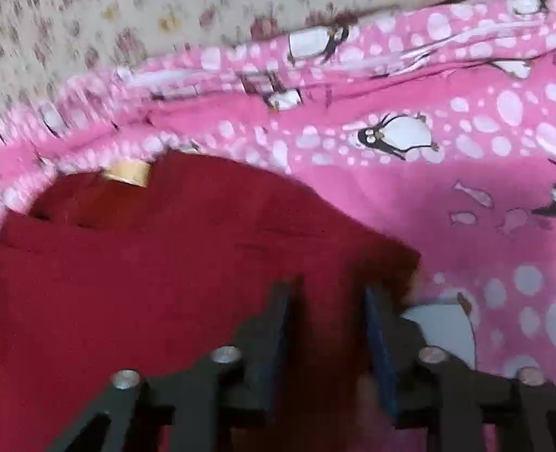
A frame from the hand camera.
> Can you tell how far pixel <375, 99> is from the camera in mm? No need to be exact. Just the number.
227
> How far off is pixel <47, 156> from whoever took this picture in mm? No need to be exact. Just the number.
353
> Compute the depth of pixel <103, 134> in camera coordinates. In mm, please. No need to be exact. Just the number.
322
